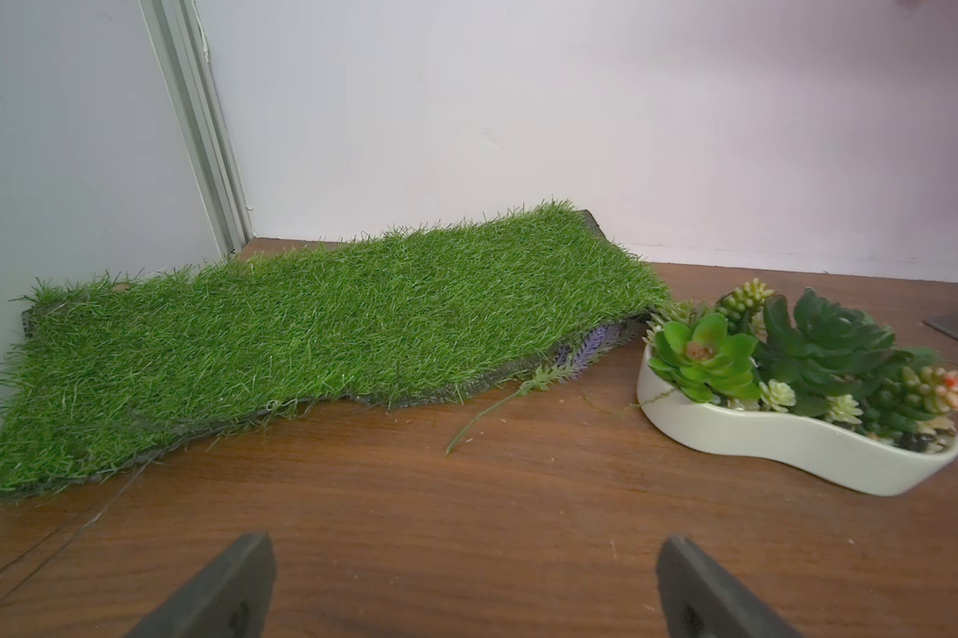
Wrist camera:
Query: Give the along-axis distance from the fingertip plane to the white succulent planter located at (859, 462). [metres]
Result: around 0.106 m
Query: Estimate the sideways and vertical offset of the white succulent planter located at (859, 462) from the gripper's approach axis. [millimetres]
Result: right by 228 mm, then down by 85 mm
